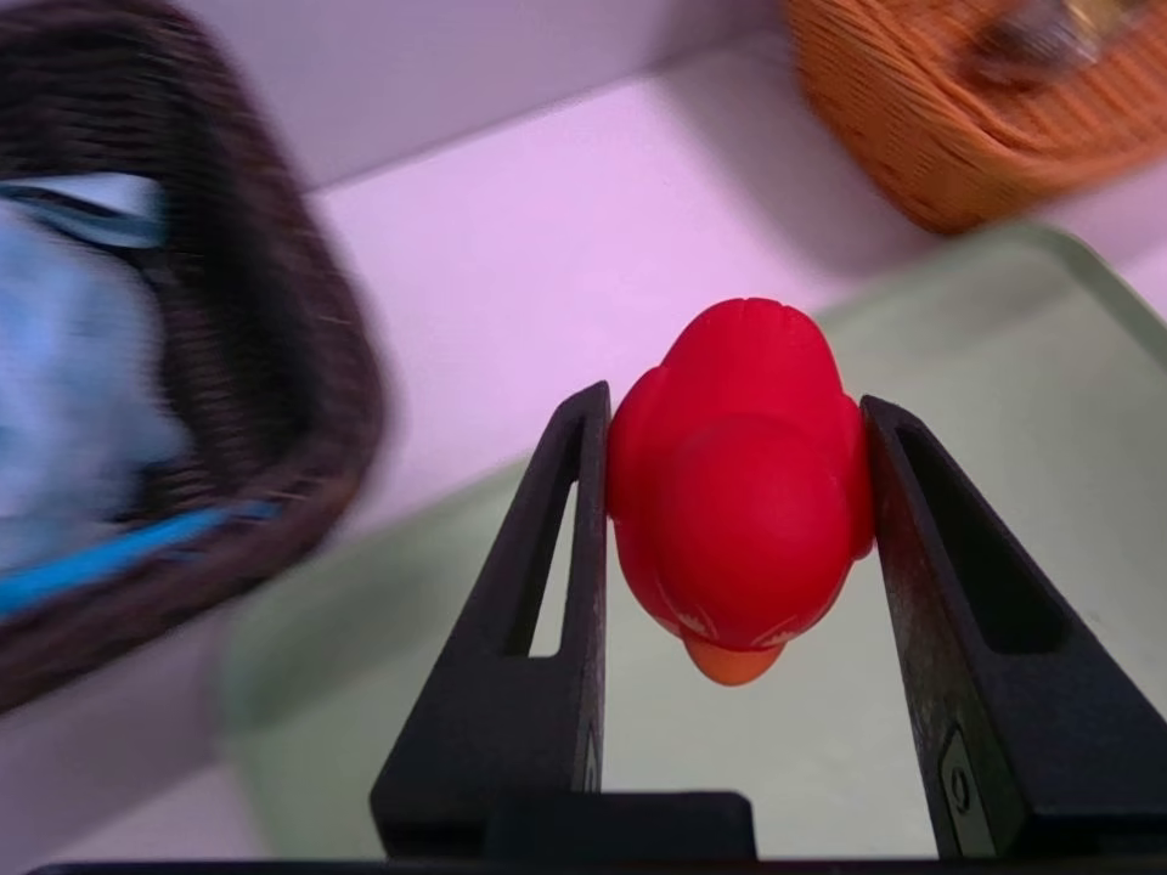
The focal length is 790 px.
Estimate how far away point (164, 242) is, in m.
0.30
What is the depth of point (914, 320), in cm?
33.7
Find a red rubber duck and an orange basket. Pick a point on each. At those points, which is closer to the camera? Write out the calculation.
Red rubber duck: pixel (738, 478), depth ≈ 8.1 cm
Orange basket: pixel (970, 147), depth ≈ 27.7 cm
Compare the depths: 8.1 < 27.7
Closer to the camera: red rubber duck
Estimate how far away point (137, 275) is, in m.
0.31
